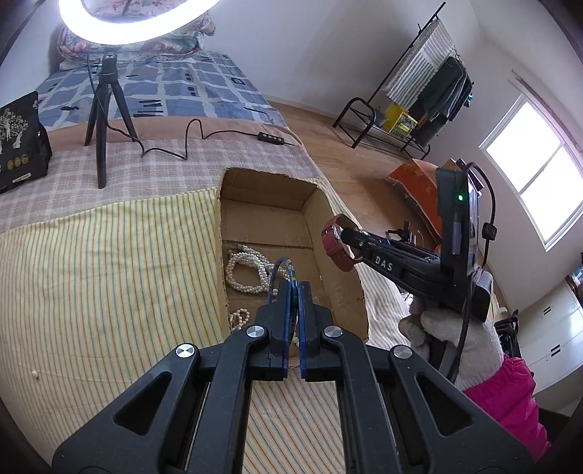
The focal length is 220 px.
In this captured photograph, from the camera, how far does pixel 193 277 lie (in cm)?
24.8

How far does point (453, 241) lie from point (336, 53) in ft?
6.32

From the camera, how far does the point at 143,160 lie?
31.1 centimetres

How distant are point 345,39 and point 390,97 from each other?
0.62 m

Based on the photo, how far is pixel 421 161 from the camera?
149.6 centimetres

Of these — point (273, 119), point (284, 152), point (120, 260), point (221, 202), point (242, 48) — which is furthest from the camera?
point (242, 48)

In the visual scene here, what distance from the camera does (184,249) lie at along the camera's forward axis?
263mm

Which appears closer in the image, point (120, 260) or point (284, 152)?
point (120, 260)

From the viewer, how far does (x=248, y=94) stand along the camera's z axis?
0.73 metres

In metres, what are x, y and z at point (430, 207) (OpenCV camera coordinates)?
(0.969, -0.158, 1.355)

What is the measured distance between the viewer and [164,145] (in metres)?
0.35

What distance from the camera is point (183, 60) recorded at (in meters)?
0.72

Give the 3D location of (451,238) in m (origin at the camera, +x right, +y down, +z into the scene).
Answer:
(0.114, 0.006, 0.132)

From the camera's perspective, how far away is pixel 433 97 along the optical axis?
1511 millimetres

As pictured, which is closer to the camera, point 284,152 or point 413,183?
point 284,152

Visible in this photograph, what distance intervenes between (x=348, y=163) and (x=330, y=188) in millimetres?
1100

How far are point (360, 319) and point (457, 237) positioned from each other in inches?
6.90

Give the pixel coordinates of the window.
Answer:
(536, 171)
